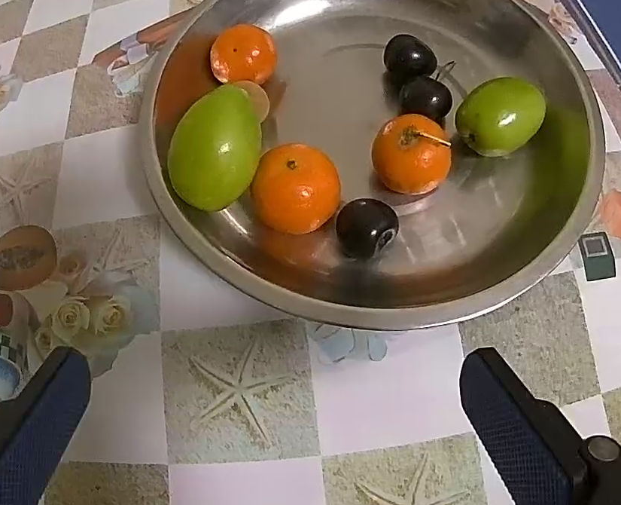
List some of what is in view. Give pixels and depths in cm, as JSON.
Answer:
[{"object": "green fruit", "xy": [499, 117], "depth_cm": 20.0}, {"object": "steel bowl", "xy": [559, 232], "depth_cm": 17.8}, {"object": "green mango", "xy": [215, 147], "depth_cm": 18.1}]

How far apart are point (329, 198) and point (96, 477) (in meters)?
0.167

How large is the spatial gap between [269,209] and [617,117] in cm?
22.1

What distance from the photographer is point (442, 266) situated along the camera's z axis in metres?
0.209

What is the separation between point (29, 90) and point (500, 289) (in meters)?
0.315

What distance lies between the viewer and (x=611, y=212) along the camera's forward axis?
0.211 m

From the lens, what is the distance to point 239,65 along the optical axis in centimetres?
23.0

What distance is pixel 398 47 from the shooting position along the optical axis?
229 millimetres

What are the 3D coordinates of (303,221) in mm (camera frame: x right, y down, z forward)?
(-3, -13, 198)

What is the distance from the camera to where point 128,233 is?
0.738ft

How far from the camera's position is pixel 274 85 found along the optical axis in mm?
251

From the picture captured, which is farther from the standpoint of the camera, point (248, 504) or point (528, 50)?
point (528, 50)

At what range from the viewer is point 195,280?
214 millimetres

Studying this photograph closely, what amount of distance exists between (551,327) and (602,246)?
54mm

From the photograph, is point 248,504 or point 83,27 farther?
point 83,27

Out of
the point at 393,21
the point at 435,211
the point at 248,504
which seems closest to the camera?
the point at 248,504

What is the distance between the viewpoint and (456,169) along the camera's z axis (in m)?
0.227

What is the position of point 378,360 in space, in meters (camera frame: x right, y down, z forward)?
(0.030, 0.047, 0.195)
